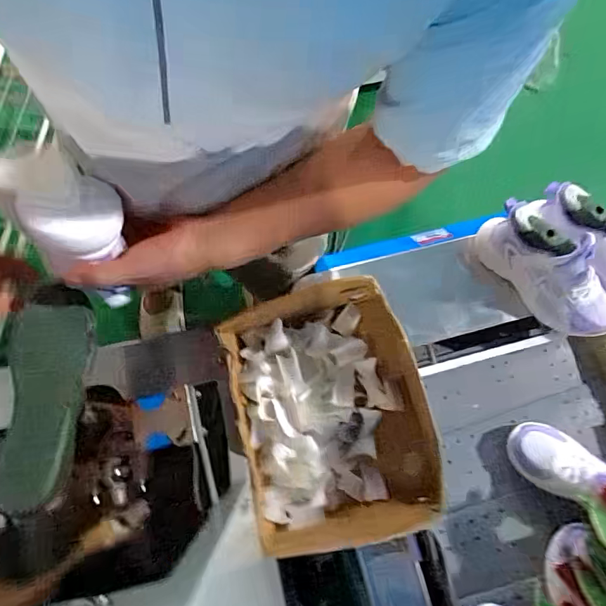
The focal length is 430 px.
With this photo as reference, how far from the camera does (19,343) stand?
1.403 feet

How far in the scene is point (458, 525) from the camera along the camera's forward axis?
2.235 feet

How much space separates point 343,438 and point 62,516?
15.33 inches

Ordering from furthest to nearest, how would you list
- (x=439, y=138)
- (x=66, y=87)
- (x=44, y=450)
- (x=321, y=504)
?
1. (x=321, y=504)
2. (x=44, y=450)
3. (x=439, y=138)
4. (x=66, y=87)

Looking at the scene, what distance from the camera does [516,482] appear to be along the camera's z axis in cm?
68.9

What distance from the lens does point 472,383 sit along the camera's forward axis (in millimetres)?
748

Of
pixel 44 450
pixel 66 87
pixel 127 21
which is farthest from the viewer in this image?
pixel 44 450

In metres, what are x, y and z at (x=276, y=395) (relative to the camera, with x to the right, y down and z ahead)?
(-0.036, 0.129, 0.599)

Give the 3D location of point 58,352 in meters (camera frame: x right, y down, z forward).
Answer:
(-0.246, 0.049, 0.435)

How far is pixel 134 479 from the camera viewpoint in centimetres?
60.3

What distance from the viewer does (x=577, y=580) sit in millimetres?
578

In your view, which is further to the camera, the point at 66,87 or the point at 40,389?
the point at 40,389

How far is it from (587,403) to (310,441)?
1.587ft

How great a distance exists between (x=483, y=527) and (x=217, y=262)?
587 mm

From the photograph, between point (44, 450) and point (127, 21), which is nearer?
point (127, 21)

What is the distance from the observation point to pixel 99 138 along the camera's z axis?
1.119 ft

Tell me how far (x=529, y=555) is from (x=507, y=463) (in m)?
0.128

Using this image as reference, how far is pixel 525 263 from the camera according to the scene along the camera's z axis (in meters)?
0.664

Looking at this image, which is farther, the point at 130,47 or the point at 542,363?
the point at 542,363

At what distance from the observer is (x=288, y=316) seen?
643 mm

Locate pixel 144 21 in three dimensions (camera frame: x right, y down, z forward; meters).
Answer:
(-0.095, -0.168, 0.259)

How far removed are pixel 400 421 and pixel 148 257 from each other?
15.65 inches

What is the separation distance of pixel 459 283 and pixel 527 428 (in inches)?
10.09
